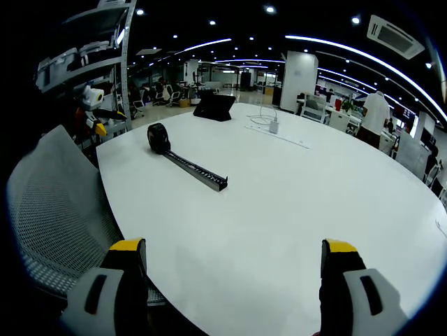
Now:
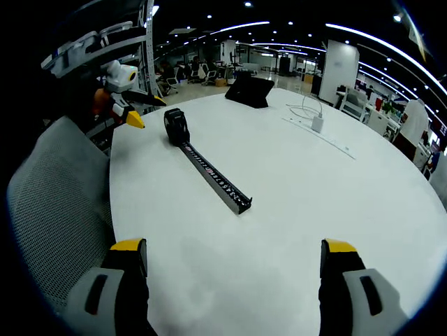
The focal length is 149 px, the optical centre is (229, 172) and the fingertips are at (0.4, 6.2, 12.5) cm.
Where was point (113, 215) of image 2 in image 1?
[116, 219]
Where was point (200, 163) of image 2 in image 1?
[182, 163]
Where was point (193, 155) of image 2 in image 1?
[175, 159]
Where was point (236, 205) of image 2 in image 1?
[216, 185]
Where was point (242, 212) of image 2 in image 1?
[221, 189]
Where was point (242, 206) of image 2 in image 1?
[221, 184]
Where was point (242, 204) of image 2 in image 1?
[220, 183]
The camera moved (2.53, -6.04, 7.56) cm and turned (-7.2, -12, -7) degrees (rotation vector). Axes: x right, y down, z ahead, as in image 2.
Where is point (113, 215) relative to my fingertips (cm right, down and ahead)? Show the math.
In image 1: (116, 219)
Lens distortion: significant, but it mostly cancels in the depth
Corrected for the turn = (116, 219) rotated by (7.2, 12, 7) degrees = (158, 185)
Disparity in x = 158 - 113 = 45 px
Pixels from centre = 158 - 229 = -71 px
Depth = (focal length · move right - pixels from centre · move ahead) / disparity = (149 · 2.53 - (-71) · 7.56) / 45 = (376.97 - (-536.76)) / 45 = 913.73 / 45 = 20.3 cm
Right of the camera ≈ -21.3 cm
Down from the camera ≈ 8.1 cm
Offset = (right, down, depth) - fingertips = (-21.3, 8.1, 20.3) - (0.4, 6.2, 12.5) = (-21.7, 1.9, 7.8) cm
Between the fingers? no
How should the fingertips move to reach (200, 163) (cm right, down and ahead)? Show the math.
In image 1: (182, 163)
Lens distortion: small
Corrected for the turn = (182, 163) rotated by (7.2, 12, 7) degrees = (217, 141)
Disparity in y = 141 - 163 = -22 px
Pixels from centre = 141 - 172 = -31 px
Depth = (focal length · move down - pixels from centre · move ahead) / disparity = (149 · (-6.04) - (-31) · 7.56) / (-22) = (-899.96 - (-234.36)) / (-22) = -665.6 / (-22) = 30.3 cm
Right of the camera = (x - centre x) · depth / focal length = (200 - 229) · 30.3 / 149 = -5.9 cm
Down from the camera = (y - centre y) · depth / focal length = (163 - 172) · 30.3 / 149 = -1.8 cm
Offset = (right, down, depth) - fingertips = (-5.9, -1.8, 30.3) - (0.4, 6.2, 12.5) = (-6.3, -8.0, 17.8) cm
Between the fingers? no
